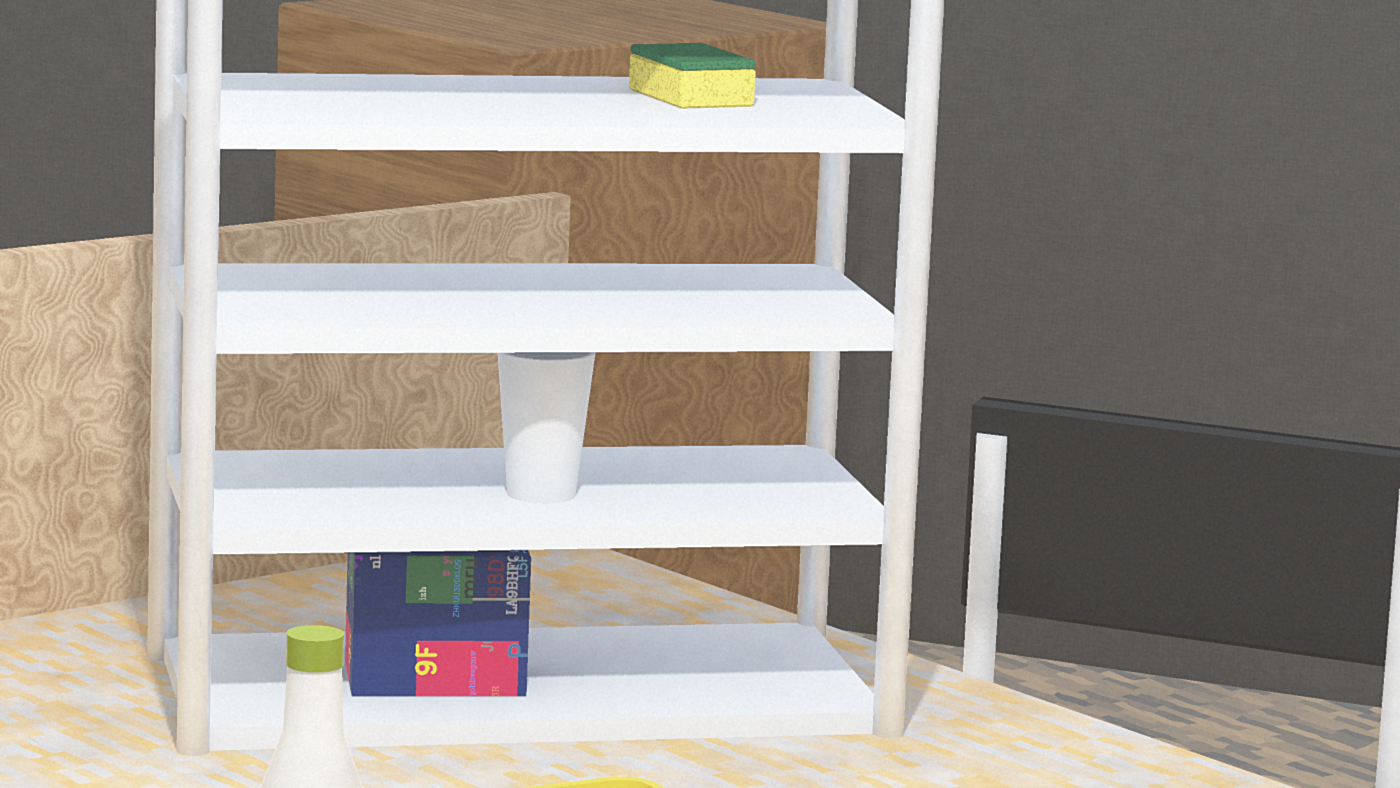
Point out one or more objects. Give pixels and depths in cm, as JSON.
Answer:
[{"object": "cup", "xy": [544, 422], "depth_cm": 277.8}]

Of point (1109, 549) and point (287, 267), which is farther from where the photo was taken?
point (1109, 549)

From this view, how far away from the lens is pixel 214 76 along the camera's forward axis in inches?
102.88

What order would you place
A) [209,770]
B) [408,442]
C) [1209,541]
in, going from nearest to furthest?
[209,770] < [408,442] < [1209,541]

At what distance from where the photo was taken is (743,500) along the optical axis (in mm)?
2827

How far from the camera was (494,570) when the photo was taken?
9.158ft

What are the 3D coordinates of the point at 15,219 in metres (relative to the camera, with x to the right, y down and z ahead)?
(-1.056, -0.269, 6.417)

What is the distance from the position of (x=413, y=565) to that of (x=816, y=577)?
0.356 metres

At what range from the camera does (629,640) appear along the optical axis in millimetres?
2959

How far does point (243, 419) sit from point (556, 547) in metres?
0.445

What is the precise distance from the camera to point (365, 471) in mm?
2861

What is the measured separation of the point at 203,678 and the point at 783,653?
1.486 ft

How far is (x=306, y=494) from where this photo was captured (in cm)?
279.2

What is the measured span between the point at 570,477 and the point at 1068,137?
3.078m

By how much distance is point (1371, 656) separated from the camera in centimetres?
361.3

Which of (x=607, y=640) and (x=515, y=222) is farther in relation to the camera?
(x=515, y=222)

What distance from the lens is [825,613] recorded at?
3.019 m

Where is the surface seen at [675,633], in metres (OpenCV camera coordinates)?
(-0.018, 0.172, 2.982)
